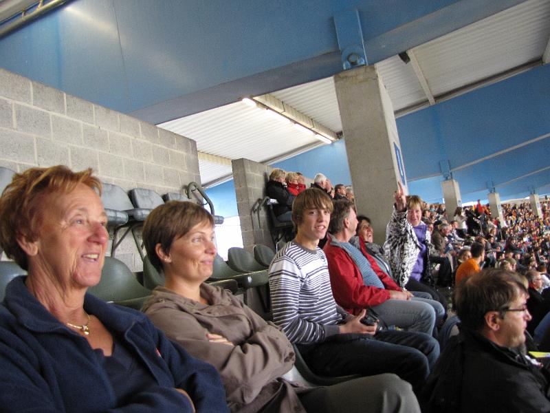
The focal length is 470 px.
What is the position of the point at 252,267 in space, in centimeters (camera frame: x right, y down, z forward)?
(-21, 56, 433)

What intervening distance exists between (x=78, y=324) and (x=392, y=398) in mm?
861

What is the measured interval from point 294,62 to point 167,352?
462 cm

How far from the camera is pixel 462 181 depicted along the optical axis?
53.6ft

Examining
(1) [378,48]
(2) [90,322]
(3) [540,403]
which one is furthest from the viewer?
(1) [378,48]

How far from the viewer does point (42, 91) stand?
3.37 m

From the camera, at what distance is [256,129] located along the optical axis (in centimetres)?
1196

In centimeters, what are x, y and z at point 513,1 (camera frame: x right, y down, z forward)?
(242, -208, 473)

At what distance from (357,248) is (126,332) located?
198 cm

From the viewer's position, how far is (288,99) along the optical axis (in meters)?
10.5

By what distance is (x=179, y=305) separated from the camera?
1.37 metres

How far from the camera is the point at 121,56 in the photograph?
637 centimetres

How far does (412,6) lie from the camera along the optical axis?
4758mm

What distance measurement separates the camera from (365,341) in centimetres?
187

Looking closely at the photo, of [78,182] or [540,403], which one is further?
[540,403]

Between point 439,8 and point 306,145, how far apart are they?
9.74 meters

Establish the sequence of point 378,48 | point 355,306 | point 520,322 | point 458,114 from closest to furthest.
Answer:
point 520,322, point 355,306, point 378,48, point 458,114

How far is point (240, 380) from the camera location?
1.24m

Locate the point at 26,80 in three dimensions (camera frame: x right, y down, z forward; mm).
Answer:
(-1746, -886, 3275)

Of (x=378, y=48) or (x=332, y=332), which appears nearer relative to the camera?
(x=332, y=332)

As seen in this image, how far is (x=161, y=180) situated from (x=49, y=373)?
12.2ft

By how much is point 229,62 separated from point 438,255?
334 cm

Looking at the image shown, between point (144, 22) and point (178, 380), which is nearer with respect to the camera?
point (178, 380)
